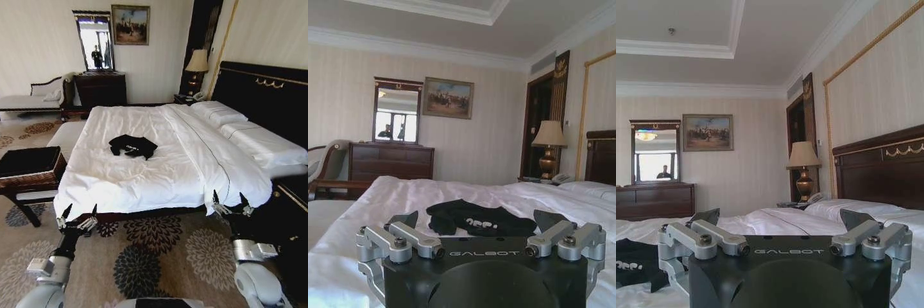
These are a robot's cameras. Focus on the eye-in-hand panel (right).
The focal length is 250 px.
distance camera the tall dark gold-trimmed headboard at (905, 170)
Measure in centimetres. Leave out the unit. 165.3
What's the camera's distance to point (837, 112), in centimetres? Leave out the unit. 262.1
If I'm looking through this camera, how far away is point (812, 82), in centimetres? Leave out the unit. 323.7
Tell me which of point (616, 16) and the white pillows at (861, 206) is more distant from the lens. point (616, 16)
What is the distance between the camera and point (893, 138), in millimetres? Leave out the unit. 1755
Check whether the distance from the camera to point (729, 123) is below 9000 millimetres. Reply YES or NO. YES
